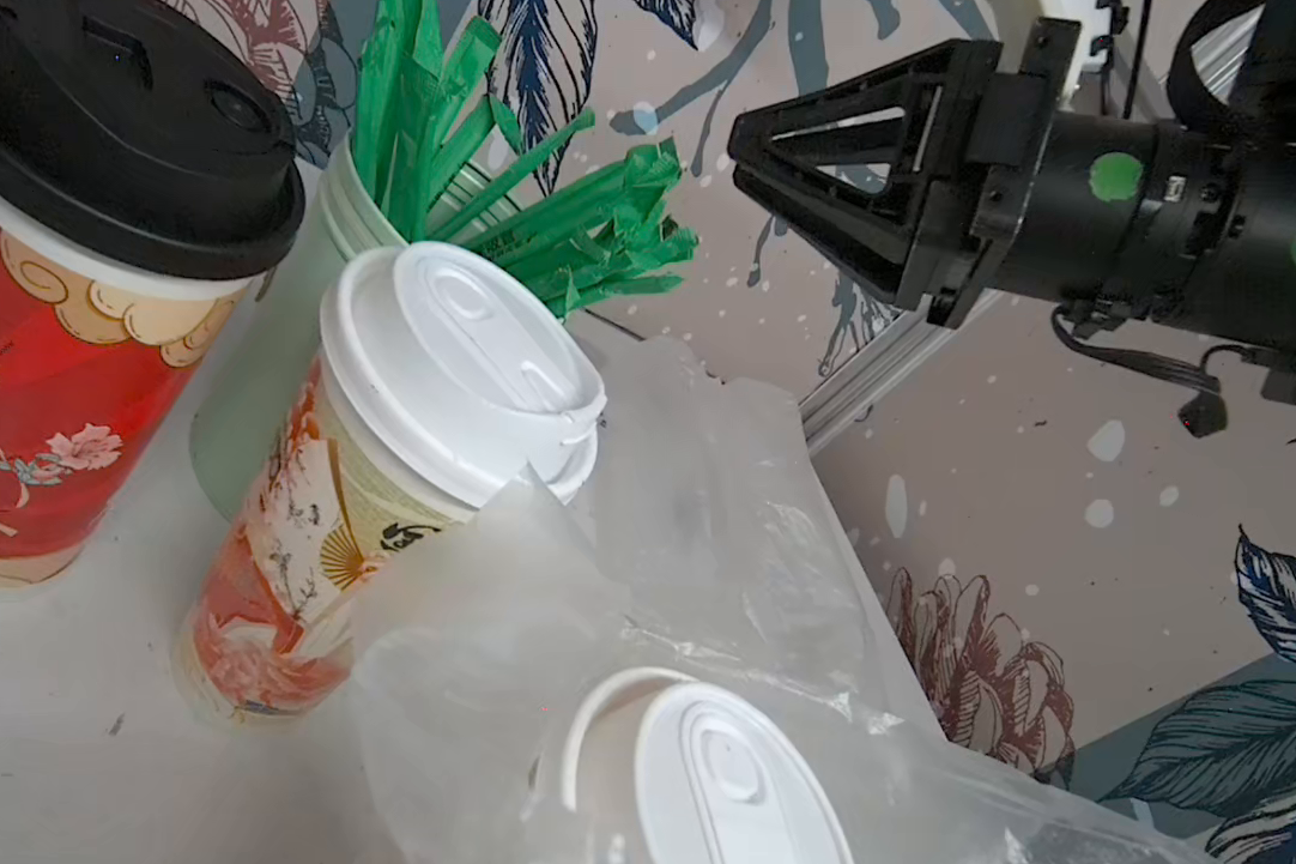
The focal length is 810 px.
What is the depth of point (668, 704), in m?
0.167
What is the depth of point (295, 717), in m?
0.311
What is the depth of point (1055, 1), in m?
0.274
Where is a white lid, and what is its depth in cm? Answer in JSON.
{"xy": [465, 378], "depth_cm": 20.7}
